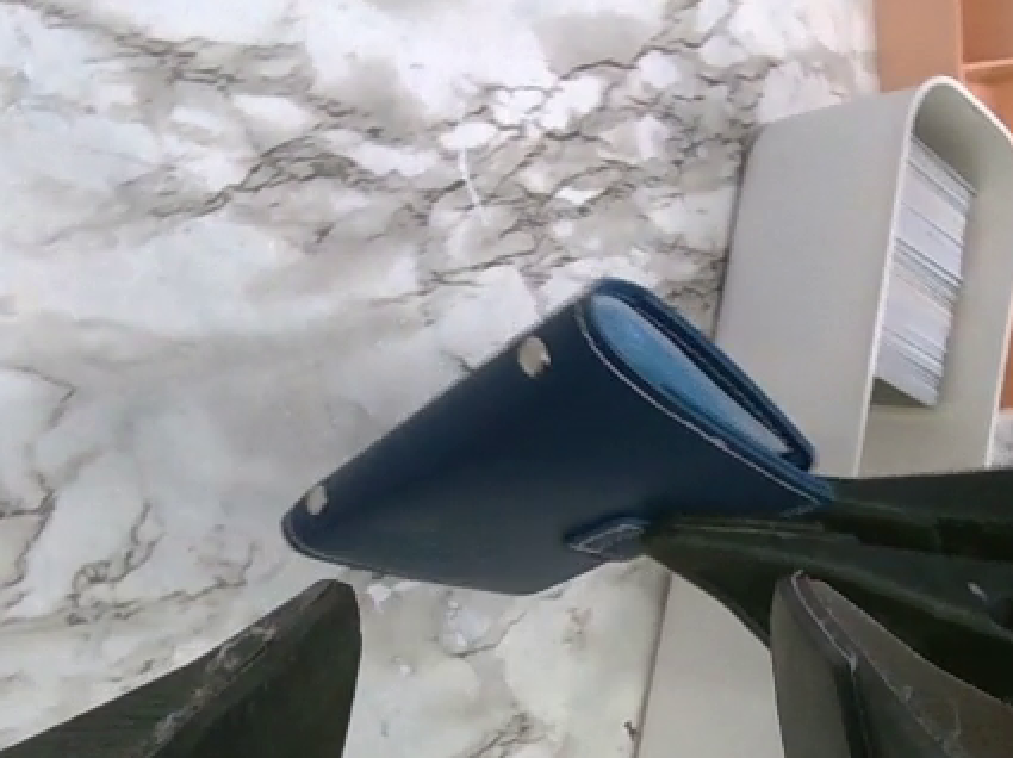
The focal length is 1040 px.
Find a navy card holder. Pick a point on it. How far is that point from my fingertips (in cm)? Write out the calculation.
Where the fingertips would meet: at (570, 600), depth ~ 14.9 cm
Navy card holder: at (606, 432), depth ~ 20.7 cm
Ahead = object depth - fingertip depth = 20.7 - 14.9 = 5.8 cm
Right of the fingertips ~ 0.4 cm
Down from the fingertips ~ -2.6 cm
Total distance = sqrt(ahead**2 + right**2 + down**2) = sqrt(5.8**2 + 0.4**2 + (-2.6)**2) = 6.4 cm
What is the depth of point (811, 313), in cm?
38.4
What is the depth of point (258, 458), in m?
0.293
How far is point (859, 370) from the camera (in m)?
0.362
